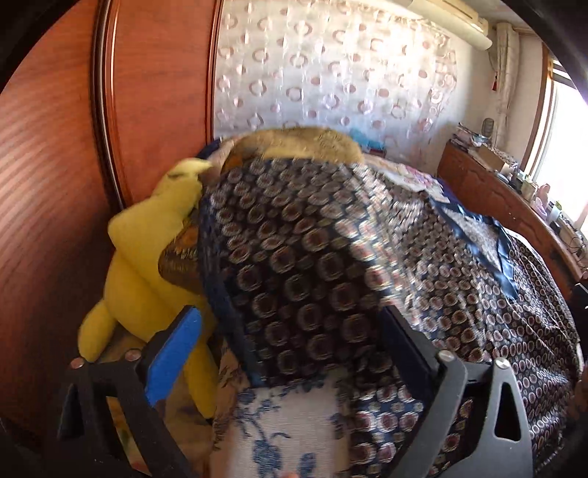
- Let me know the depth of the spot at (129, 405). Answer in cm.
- Close to 3.9 cm.
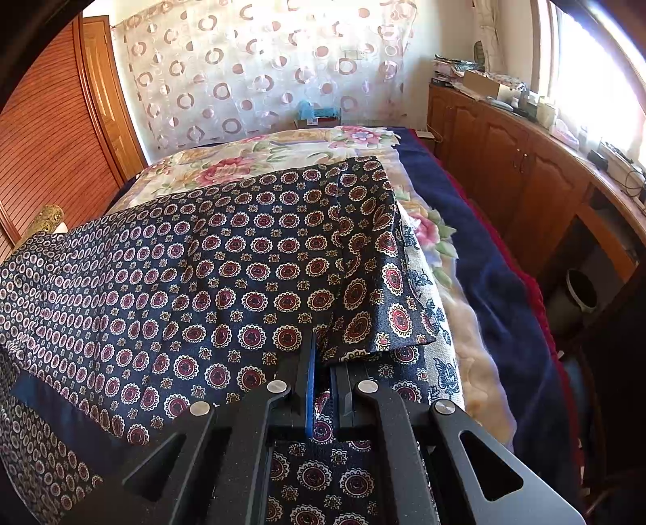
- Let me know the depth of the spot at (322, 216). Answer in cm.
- Close to 18.8 cm.
